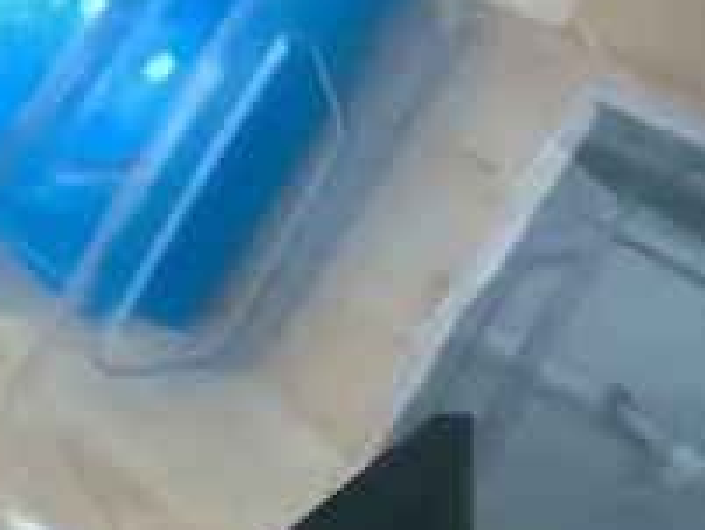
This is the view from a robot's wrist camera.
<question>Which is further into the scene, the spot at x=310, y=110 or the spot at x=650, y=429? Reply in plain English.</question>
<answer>As for the spot at x=310, y=110 and the spot at x=650, y=429, the farther away is the spot at x=310, y=110.</answer>
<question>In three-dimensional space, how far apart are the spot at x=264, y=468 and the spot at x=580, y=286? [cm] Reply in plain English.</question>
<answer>A straight line from the spot at x=264, y=468 to the spot at x=580, y=286 would be 10.4 centimetres long.</answer>
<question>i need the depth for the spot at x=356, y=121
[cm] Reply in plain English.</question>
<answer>The distance from the camera to the spot at x=356, y=121 comes out to 35.2 centimetres.</answer>
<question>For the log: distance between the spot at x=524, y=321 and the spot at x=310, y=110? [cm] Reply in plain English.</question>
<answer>As the crow flies, the spot at x=524, y=321 to the spot at x=310, y=110 is 10.2 centimetres.</answer>
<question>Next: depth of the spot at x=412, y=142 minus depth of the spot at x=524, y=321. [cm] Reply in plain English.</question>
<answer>Relative to the spot at x=524, y=321, the spot at x=412, y=142 is further back by 4.7 centimetres.</answer>
